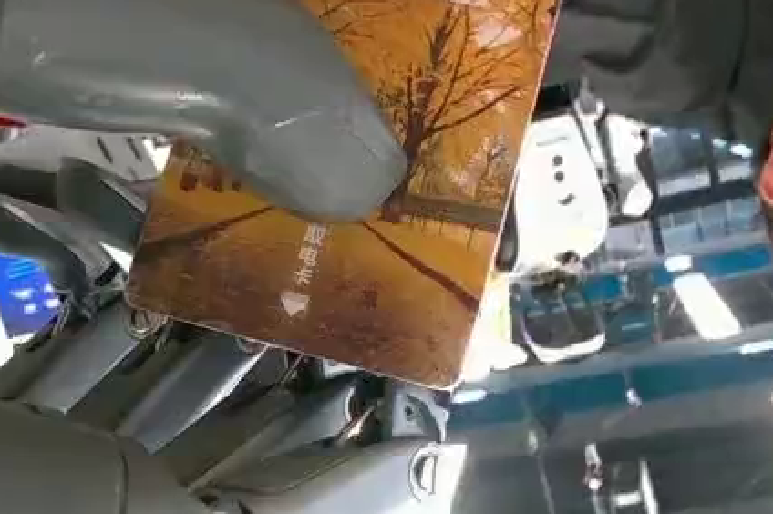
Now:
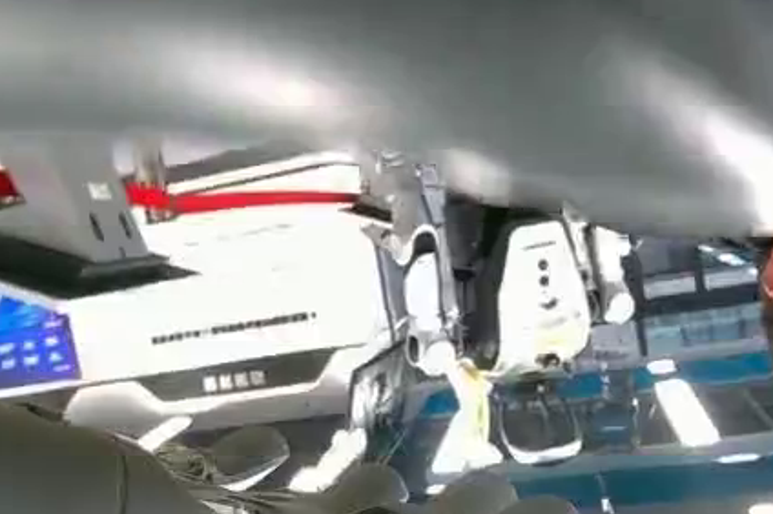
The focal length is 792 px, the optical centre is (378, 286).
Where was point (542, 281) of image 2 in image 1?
[557, 177]
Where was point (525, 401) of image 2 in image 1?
[546, 301]
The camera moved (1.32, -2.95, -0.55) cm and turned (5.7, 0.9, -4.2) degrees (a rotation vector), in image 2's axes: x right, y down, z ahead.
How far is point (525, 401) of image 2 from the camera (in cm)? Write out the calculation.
Same point in image 1: (546, 301)
Lens distortion: small
Corrected for the turn = (546, 301) rotated by (-5.7, -0.9, 4.2) degrees = (530, 392)
Disparity in y = 392 - 401 = -9 px, too small to triangulate
Depth ≈ 227.6 cm
